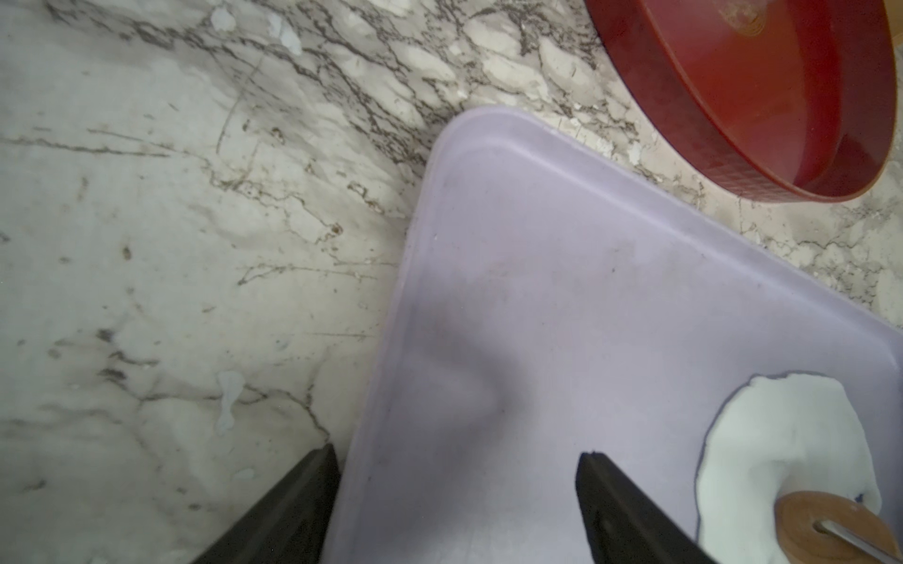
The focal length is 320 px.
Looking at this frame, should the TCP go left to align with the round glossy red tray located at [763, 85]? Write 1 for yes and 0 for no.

0

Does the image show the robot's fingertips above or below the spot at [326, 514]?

In the image, the robot's fingertips are above the spot at [326, 514].

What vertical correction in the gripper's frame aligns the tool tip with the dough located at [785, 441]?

The TCP, moving up or down in gripper coordinates to center on the dough located at [785, 441], needs to go 5.2 cm down.

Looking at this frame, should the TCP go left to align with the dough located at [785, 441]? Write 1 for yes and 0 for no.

0

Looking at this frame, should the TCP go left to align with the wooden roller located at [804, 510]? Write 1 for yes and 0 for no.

0

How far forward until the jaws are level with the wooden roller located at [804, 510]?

I'd say 2.1 cm.

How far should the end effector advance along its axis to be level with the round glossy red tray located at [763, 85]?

About 18.4 cm, forward only.

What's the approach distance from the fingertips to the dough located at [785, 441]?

Around 4.9 cm to go.

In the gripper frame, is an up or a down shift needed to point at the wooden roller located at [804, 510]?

In the tool frame, pointing straight at the wooden roller located at [804, 510] requires the gripper to move down.

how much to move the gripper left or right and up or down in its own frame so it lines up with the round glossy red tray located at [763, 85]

It's 20.7 cm to the right and 10.6 cm up.

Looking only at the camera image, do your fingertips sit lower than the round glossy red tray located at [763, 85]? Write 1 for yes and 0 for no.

1.

